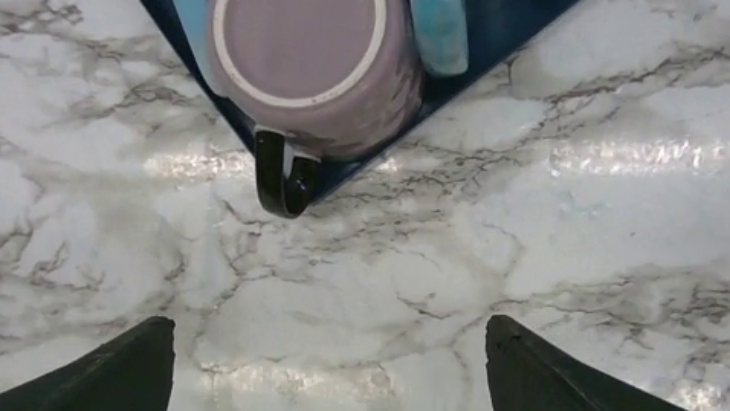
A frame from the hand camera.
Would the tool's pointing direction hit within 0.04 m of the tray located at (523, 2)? no
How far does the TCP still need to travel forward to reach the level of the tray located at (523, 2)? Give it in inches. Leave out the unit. 8.1
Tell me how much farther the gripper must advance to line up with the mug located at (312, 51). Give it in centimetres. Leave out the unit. 13.1
